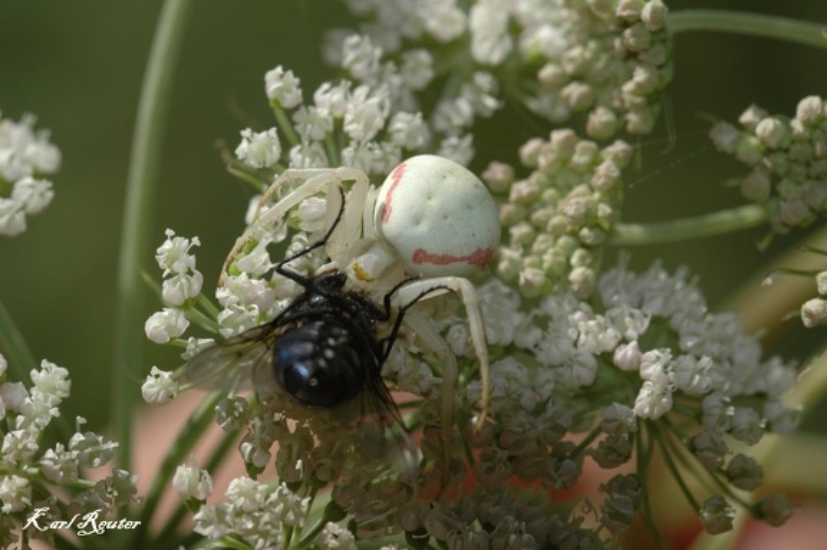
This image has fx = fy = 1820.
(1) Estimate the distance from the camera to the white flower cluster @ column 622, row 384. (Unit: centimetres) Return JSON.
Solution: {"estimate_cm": 9.8}
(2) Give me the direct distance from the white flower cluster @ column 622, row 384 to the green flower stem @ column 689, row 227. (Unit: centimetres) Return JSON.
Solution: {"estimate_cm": 1.4}
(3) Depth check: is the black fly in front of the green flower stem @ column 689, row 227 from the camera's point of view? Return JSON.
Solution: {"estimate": true}
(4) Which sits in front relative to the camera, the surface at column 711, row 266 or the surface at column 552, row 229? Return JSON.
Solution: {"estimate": "surface at column 552, row 229"}
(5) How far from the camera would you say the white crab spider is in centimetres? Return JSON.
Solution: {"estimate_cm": 9.8}
